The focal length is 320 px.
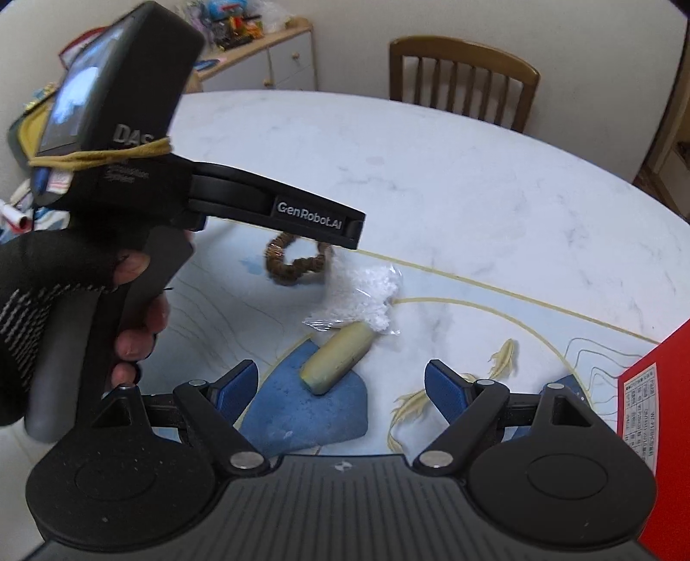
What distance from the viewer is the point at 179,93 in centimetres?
9.1

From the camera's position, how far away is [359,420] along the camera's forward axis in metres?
0.18

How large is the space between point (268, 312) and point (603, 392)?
259 mm

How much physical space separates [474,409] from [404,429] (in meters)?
0.11

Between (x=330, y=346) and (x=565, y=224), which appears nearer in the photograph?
(x=330, y=346)

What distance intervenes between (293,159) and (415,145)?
14.2cm

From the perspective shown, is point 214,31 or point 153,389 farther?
point 214,31

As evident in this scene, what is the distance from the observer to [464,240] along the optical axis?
10.12 inches

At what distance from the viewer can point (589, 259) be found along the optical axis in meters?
0.24

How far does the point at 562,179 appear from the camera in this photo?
31.5 cm

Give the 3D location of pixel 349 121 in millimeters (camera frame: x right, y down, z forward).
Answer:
(11, -221, 387)

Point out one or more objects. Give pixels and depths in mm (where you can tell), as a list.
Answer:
- scrunchie (298, 263): 229 mm
- crumpled clear wrapper (365, 298)
- pale yellowish cylinder (337, 357): 181 mm

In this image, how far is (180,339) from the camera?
0.695 feet

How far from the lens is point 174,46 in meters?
0.08

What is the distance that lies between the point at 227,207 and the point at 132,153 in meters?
0.04

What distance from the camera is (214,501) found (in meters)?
0.04

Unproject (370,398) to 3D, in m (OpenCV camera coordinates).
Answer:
(0.017, 0.066, 0.186)

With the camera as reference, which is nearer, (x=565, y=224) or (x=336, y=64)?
(x=565, y=224)
